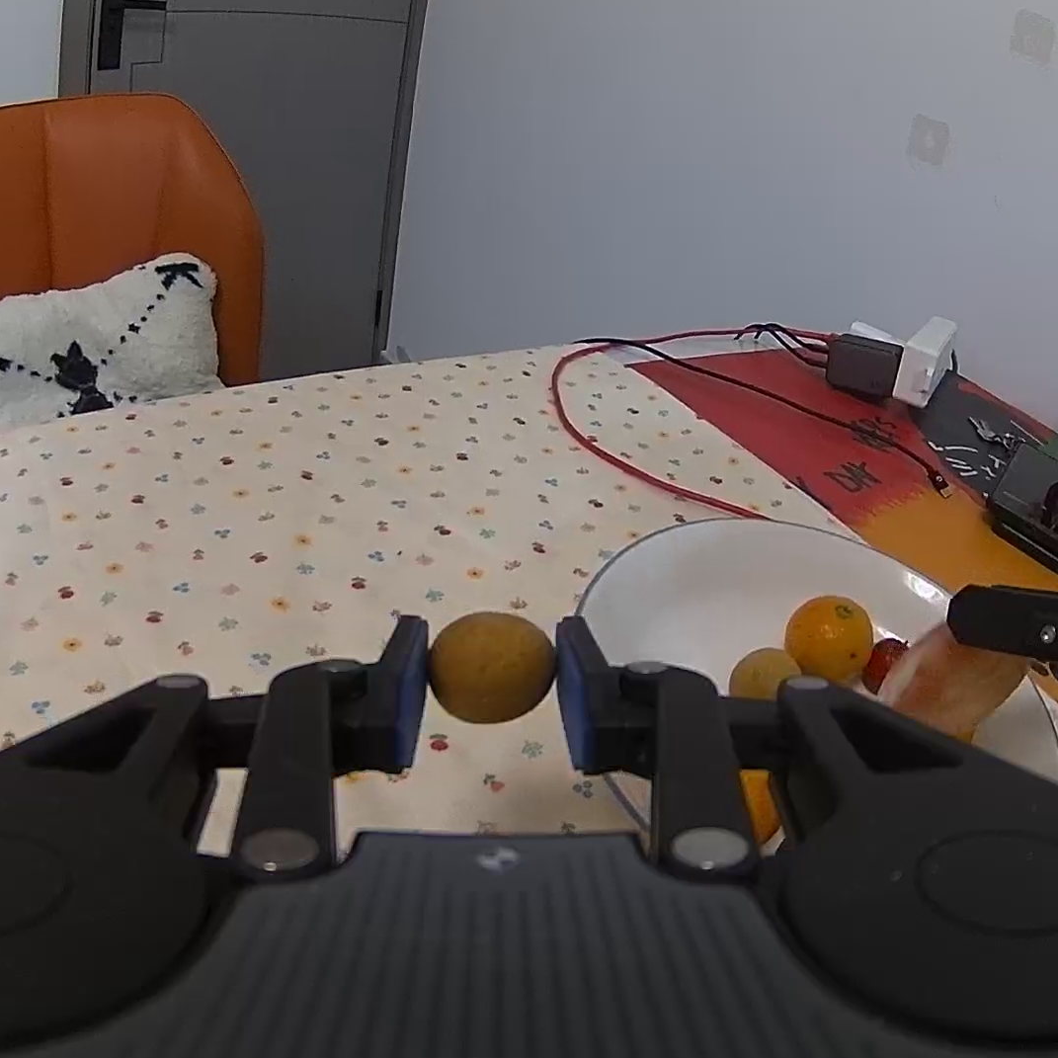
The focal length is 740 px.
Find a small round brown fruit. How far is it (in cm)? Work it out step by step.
Pixel: (491, 663)
Opposite edges: (491, 612), (491, 722)
Size in the image = 722 - 612 = 110 px
Real size ≈ 2.2 cm
Distance from the camera = focal length * real size / size in the image = 740 * 2.2 / 110 = 14.8 cm
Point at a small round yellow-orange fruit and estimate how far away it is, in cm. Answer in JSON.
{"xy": [831, 627], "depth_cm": 26.9}
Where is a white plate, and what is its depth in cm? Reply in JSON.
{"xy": [693, 596], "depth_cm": 29.9}
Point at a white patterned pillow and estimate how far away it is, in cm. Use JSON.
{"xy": [134, 337], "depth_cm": 66.9}
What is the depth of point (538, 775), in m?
0.237
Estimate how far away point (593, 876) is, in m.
0.056
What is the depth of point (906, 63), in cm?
71.5
